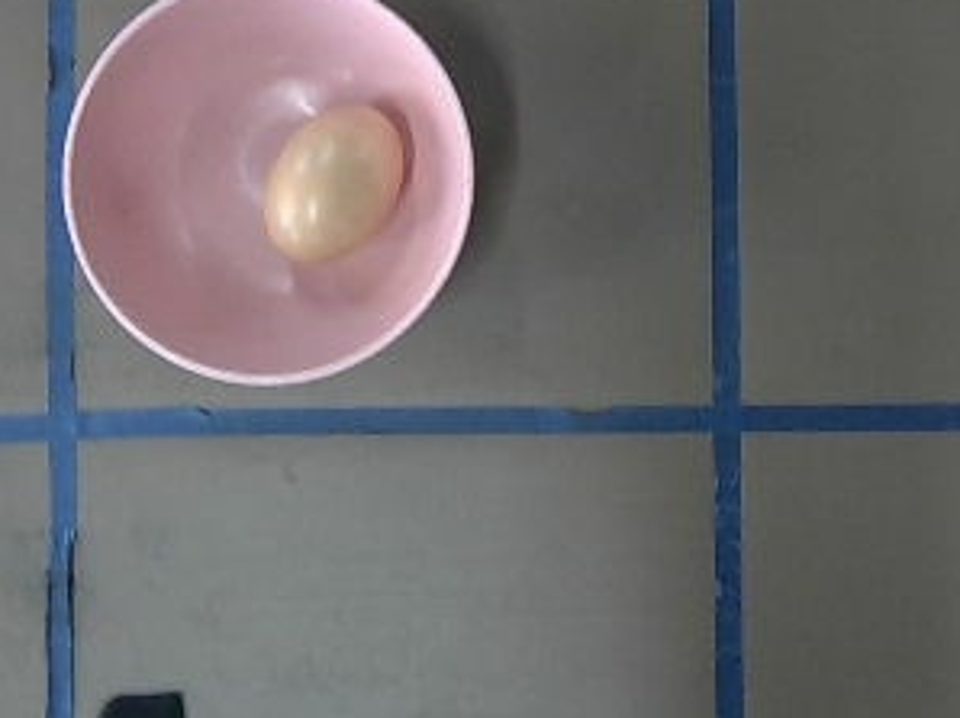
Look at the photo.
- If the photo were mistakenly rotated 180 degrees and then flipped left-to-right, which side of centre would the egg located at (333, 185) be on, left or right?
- Left
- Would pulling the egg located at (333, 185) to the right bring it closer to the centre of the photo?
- Yes
